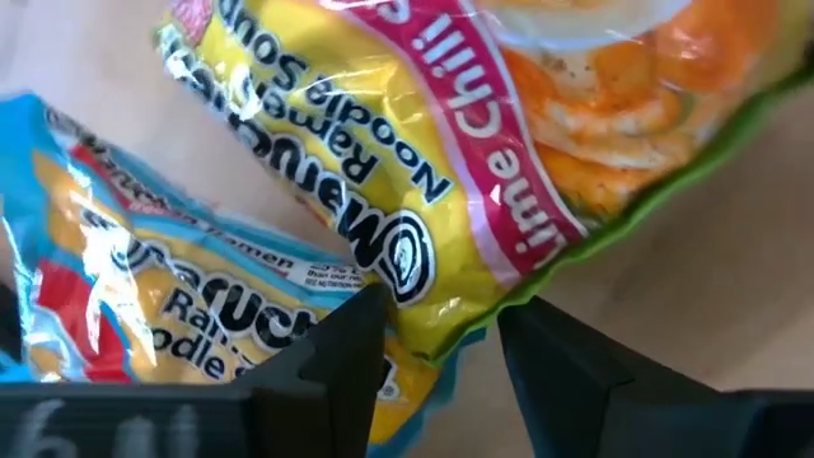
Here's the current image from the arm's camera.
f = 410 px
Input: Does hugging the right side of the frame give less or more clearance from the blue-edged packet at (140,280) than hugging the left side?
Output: more
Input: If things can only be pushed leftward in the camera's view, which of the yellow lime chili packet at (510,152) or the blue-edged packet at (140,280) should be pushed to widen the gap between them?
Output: the blue-edged packet
